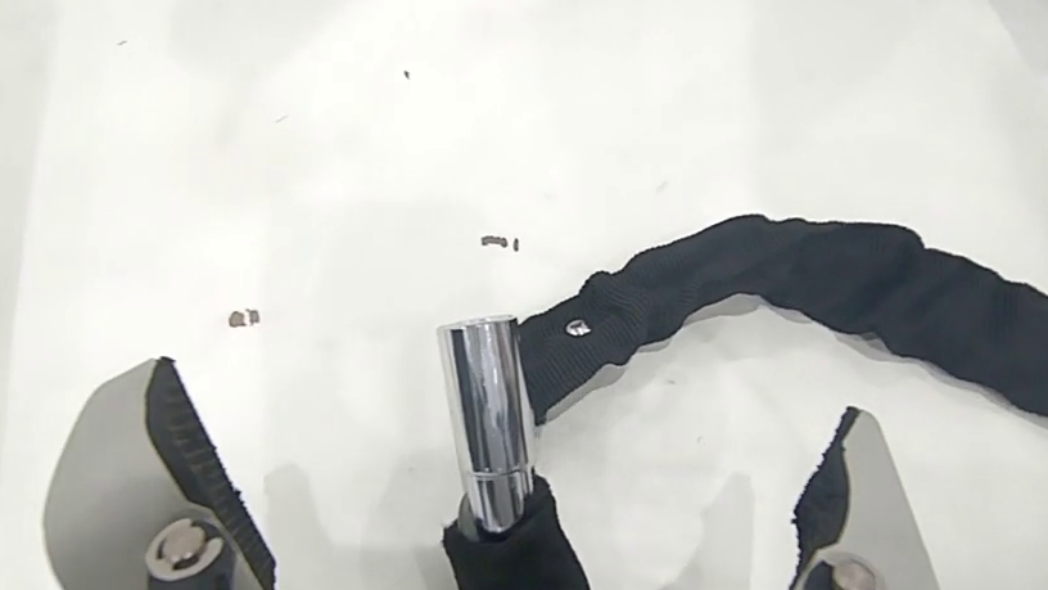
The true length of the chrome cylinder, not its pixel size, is 4.3 centimetres.
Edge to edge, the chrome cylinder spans 1.6 centimetres.
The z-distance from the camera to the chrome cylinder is 12.0 centimetres.
